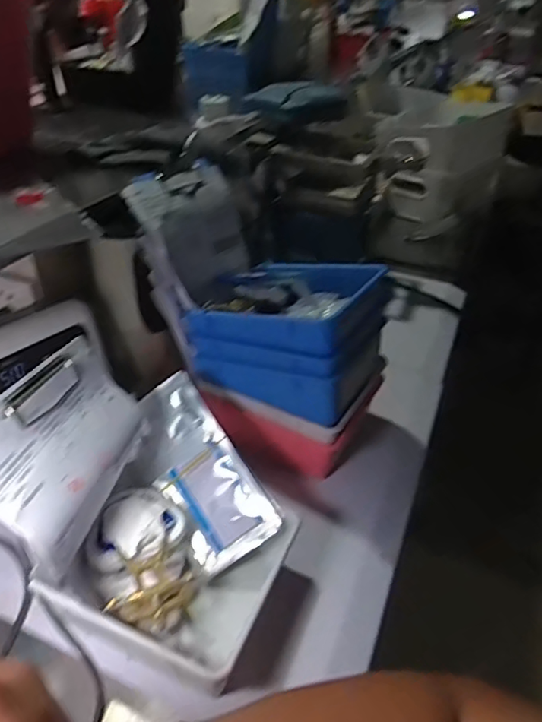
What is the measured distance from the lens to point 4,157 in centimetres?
63.2

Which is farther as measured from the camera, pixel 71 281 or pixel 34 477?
pixel 71 281

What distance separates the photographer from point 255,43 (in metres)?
1.08

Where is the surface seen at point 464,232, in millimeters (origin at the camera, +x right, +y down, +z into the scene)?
(462, -308, 1302)

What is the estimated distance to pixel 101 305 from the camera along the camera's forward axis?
64.9 cm

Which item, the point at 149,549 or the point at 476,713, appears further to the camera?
the point at 149,549

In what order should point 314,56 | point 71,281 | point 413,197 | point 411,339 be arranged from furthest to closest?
point 314,56, point 413,197, point 411,339, point 71,281

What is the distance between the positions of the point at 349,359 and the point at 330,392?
37mm

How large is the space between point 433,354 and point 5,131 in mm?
620

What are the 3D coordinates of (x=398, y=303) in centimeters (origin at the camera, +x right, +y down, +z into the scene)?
(20.9, -9.4, 89.1)

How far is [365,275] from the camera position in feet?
1.89

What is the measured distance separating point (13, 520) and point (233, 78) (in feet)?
3.40

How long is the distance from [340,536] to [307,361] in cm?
17.2

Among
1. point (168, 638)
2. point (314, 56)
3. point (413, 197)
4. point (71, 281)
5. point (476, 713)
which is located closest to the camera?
point (476, 713)

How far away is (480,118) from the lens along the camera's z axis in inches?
45.48

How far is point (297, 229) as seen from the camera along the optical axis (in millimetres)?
840

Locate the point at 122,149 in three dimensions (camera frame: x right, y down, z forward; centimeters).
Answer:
(-19.3, -27.6, 69.4)

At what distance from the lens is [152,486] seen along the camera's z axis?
49.9cm

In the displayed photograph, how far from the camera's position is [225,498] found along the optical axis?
1.597 feet

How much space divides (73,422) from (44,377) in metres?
0.04

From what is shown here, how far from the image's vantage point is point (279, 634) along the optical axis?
460mm

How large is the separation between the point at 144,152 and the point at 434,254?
585 mm

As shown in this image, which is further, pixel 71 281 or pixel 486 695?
pixel 71 281
